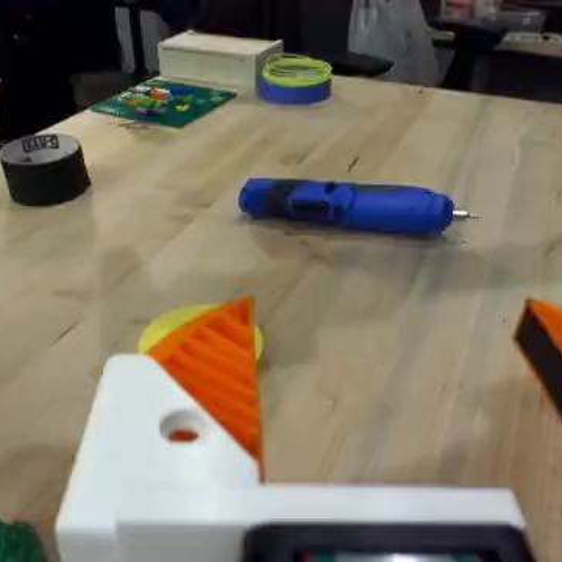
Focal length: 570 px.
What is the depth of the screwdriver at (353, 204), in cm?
57.5
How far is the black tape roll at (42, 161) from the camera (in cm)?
58.4
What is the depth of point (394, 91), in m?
0.918
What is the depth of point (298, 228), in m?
0.569
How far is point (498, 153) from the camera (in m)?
0.710
